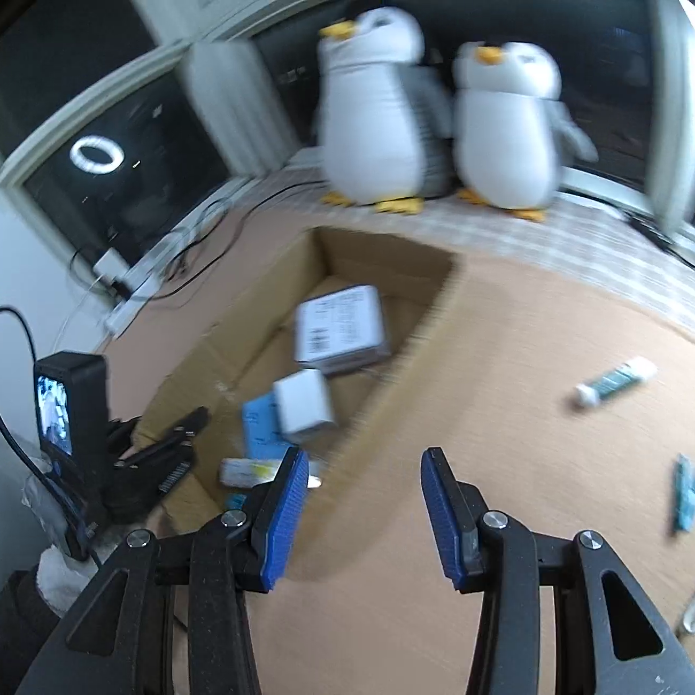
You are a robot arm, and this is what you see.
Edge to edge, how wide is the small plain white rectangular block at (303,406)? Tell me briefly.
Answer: Probably around 4.1 centimeters.
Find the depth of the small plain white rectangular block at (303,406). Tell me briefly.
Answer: 24.1 centimeters.
